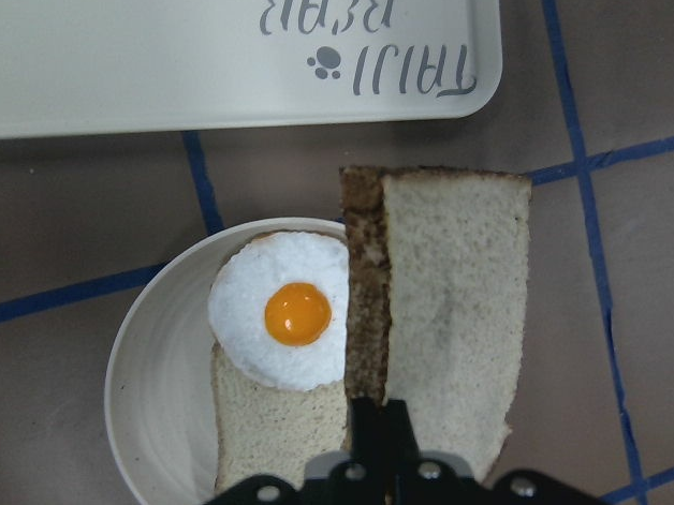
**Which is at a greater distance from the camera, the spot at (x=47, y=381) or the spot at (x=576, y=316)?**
spot at (x=576, y=316)

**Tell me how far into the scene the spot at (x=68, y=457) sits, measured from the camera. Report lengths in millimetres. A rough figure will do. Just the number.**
281

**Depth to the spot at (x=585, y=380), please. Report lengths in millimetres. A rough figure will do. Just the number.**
344

